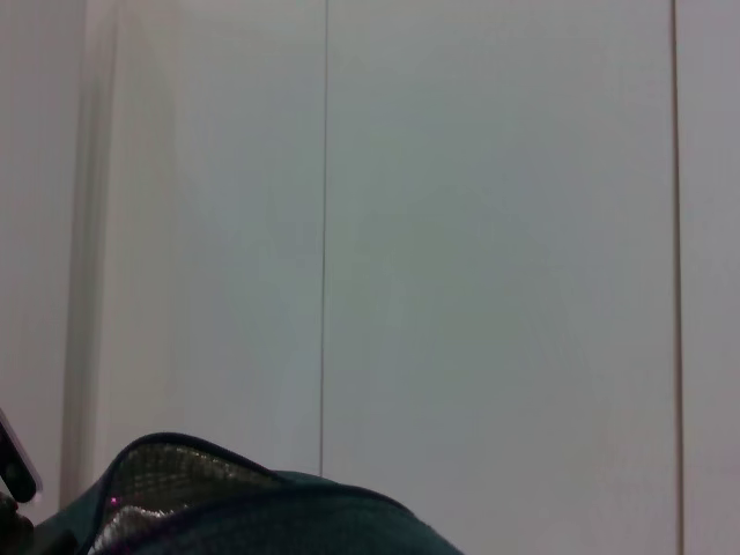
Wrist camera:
Q: What's the range from the camera to the spot at (302, 430) in cm?
A: Around 68.0 cm.
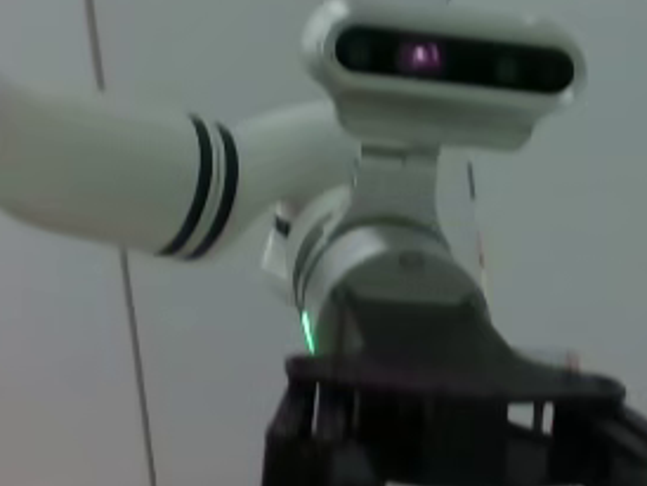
Q: What's the range from the camera to the spot at (593, 343) in cm?
A: Around 152.0 cm.
